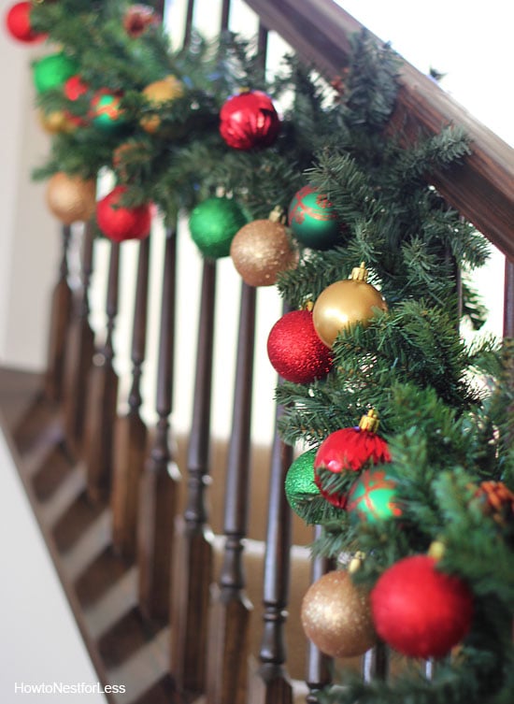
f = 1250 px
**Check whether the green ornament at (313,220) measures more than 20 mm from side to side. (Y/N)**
Y.

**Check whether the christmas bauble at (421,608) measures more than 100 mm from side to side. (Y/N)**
N.

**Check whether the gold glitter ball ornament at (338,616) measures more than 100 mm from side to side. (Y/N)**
N.

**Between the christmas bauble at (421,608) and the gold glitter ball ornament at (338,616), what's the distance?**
151 mm.

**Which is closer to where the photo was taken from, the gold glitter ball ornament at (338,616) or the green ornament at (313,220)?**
The gold glitter ball ornament.

